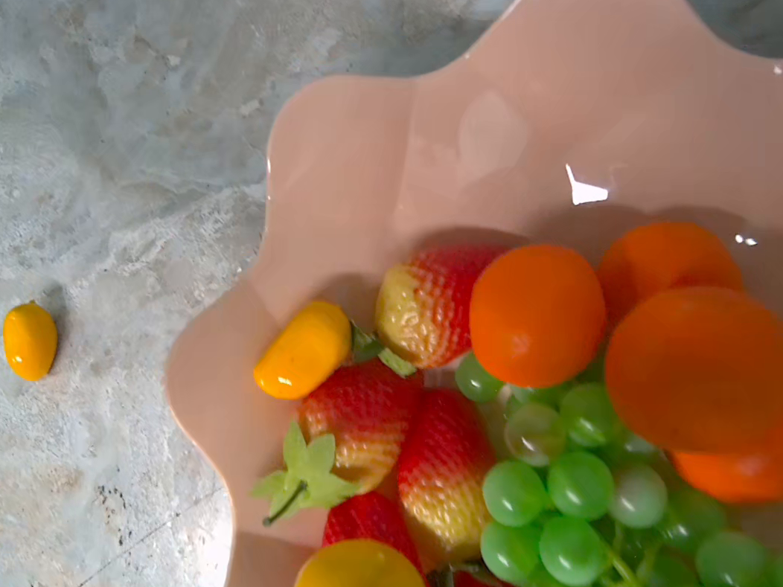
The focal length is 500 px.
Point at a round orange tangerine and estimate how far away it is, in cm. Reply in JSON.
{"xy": [537, 300], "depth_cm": 14.8}
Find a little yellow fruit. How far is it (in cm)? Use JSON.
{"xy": [31, 334], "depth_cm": 26.2}
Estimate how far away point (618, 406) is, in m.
0.140
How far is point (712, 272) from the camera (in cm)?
15.0
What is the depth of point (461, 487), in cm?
17.5
